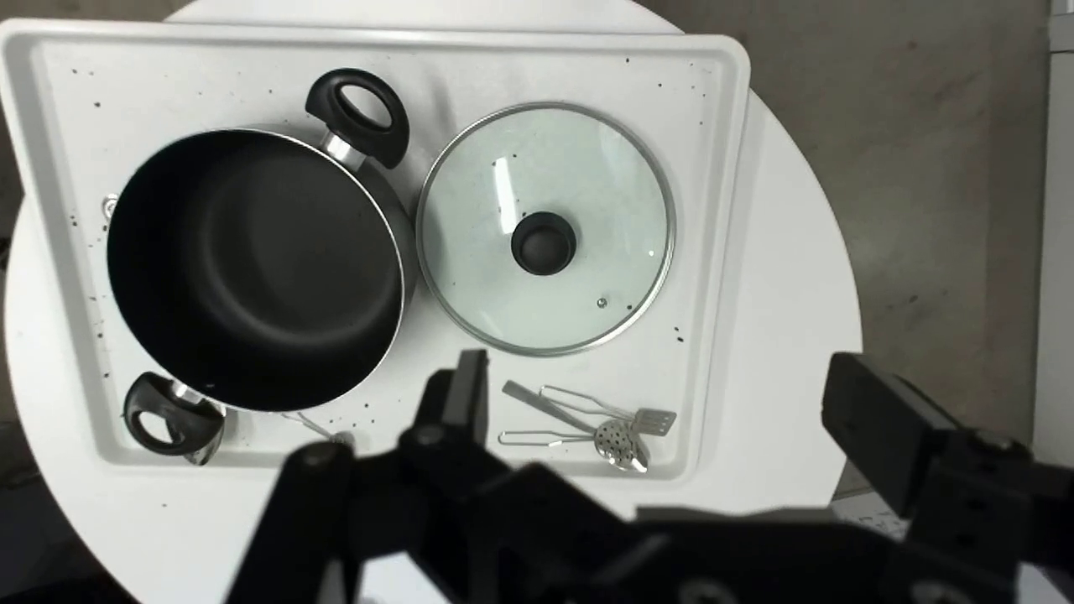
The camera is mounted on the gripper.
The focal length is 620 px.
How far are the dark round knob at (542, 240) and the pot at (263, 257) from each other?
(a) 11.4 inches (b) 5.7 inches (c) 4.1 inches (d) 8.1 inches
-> (a)
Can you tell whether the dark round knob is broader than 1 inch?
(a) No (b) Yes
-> (b)
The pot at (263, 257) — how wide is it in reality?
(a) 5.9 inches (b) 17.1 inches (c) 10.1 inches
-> (c)
